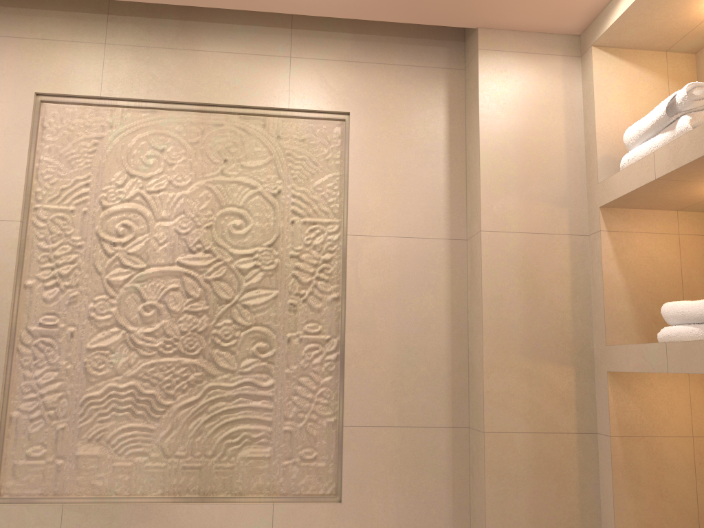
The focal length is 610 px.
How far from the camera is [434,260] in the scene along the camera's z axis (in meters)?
2.12

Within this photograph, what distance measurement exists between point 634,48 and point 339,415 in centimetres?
159

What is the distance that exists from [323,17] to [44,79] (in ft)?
3.25

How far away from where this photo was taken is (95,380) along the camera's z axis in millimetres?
1956

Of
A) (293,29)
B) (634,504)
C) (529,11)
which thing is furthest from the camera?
(293,29)

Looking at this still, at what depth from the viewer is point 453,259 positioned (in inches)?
83.7

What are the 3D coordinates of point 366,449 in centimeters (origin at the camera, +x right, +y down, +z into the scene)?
(5, 61, 199)

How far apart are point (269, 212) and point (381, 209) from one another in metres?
0.39

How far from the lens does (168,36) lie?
214cm

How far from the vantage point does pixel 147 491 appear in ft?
6.31

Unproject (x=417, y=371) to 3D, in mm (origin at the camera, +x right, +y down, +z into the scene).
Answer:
(221, 362, 2049)

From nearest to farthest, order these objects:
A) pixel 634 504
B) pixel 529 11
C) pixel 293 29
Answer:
pixel 634 504
pixel 529 11
pixel 293 29

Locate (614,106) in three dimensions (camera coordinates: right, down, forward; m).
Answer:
(0.88, -0.53, 2.04)

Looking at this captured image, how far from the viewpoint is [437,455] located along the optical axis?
2011 mm

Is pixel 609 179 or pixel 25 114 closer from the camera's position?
pixel 609 179

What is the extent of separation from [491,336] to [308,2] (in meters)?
1.23

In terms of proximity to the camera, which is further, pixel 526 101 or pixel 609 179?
pixel 526 101

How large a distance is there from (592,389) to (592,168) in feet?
2.37

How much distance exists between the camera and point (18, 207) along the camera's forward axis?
199 centimetres

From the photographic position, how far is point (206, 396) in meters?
1.99

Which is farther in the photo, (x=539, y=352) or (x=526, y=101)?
(x=526, y=101)

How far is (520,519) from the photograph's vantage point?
73.2 inches

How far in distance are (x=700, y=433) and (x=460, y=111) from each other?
1321mm
